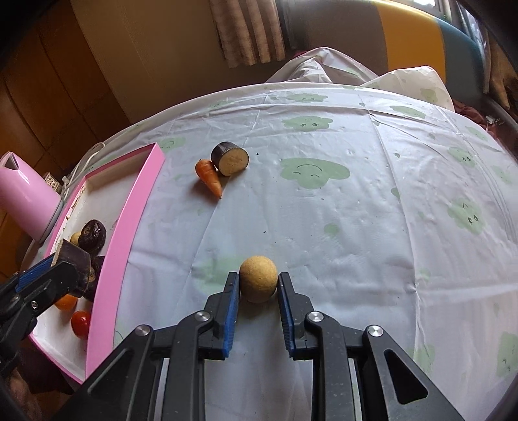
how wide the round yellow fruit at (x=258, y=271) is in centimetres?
2.2 cm
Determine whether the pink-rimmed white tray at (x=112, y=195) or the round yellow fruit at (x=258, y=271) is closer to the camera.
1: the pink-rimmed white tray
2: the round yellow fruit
2
